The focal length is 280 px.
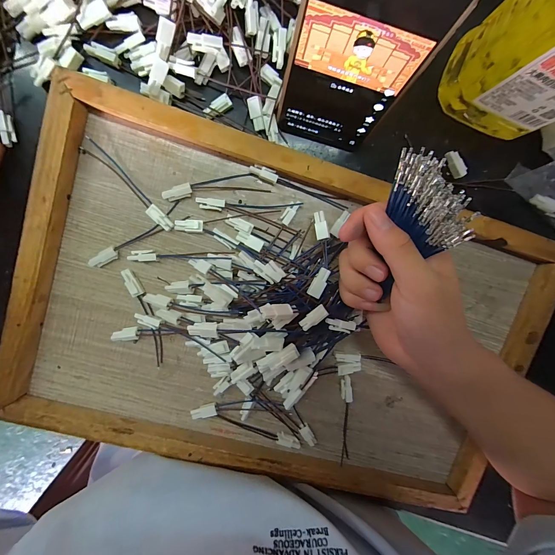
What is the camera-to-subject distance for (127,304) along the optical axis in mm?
261

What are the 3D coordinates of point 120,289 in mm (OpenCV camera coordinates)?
(-145, 11, 260)

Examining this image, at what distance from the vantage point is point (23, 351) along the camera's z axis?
24.8 cm

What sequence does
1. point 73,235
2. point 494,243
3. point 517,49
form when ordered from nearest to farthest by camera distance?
point 517,49
point 73,235
point 494,243

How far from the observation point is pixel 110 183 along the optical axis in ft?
0.81

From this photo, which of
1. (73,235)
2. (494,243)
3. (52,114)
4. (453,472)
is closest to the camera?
(52,114)

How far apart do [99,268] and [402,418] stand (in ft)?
1.12

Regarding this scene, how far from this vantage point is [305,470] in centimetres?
28.4

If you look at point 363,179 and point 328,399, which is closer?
point 363,179

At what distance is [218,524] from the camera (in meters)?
0.21

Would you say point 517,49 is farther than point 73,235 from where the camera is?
No

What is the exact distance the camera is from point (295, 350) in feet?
0.72

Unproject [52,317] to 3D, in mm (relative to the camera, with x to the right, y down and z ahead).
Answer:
(-208, 37, 259)

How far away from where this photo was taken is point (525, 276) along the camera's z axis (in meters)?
0.30

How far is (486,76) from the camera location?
8.36 inches

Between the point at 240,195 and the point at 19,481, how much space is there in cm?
166.4

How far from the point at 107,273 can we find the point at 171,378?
11.7 cm

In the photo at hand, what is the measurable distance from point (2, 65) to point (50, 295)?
0.19 meters

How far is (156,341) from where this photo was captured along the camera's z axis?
0.27 m

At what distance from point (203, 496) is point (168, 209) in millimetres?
243

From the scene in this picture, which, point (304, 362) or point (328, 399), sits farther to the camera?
point (328, 399)

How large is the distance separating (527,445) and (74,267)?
1.376 feet

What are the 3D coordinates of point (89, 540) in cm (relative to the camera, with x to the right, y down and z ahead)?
(-12.8, 18.0, 19.2)
